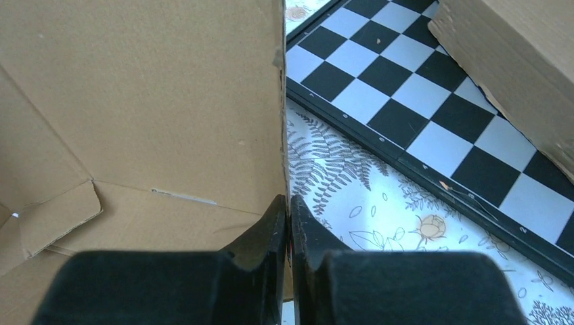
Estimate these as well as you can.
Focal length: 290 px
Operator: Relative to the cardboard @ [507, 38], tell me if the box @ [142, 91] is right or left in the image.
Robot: Left
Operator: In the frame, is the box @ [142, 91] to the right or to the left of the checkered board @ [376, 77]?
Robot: Left
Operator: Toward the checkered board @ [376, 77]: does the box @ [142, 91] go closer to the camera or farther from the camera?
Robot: Farther
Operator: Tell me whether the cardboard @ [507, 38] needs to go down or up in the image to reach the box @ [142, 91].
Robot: Down
